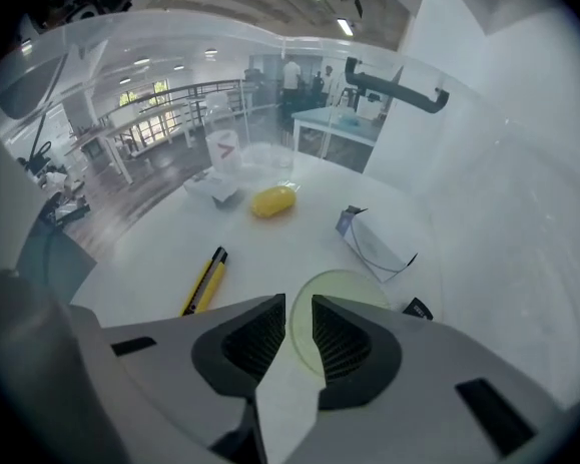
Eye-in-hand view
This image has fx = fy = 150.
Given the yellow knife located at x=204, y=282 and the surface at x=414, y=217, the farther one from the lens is the surface at x=414, y=217.
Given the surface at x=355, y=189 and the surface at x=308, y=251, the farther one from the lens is the surface at x=355, y=189.
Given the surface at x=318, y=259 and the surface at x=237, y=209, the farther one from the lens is the surface at x=237, y=209.
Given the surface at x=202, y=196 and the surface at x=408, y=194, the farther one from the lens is the surface at x=408, y=194.
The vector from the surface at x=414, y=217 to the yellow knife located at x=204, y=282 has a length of 45.4 cm.
